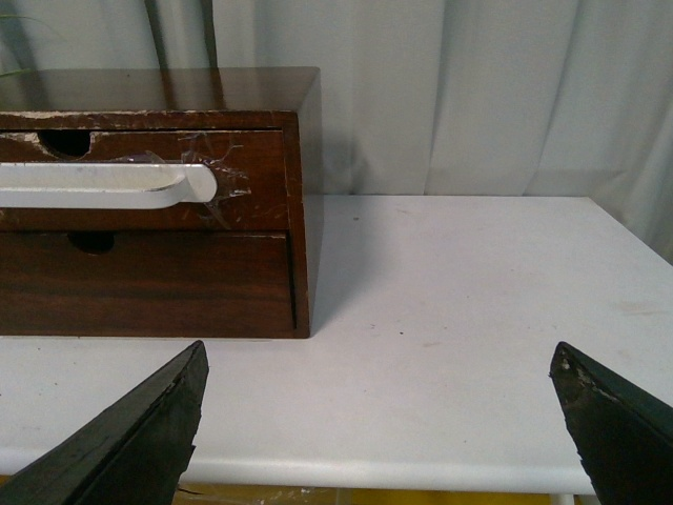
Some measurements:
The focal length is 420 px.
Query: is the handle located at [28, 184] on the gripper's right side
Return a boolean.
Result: False
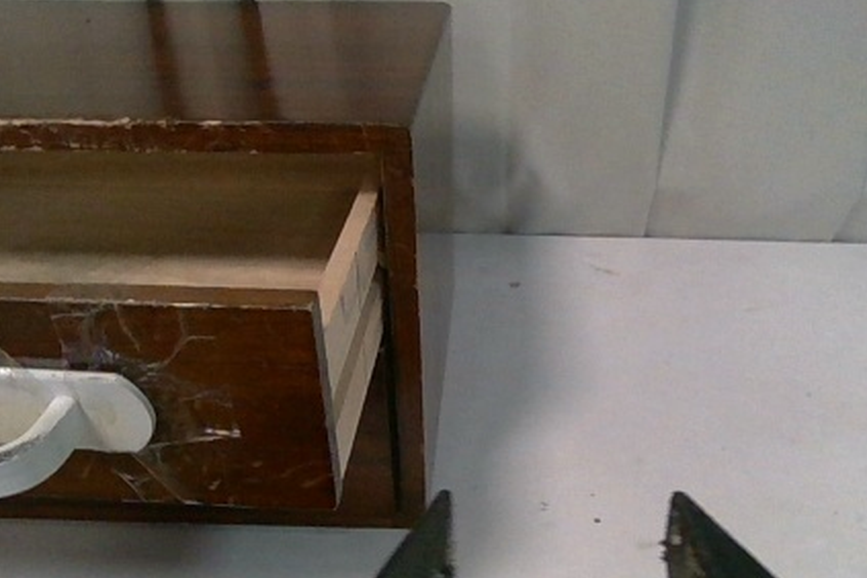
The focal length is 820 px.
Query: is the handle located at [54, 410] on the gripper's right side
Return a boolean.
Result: False
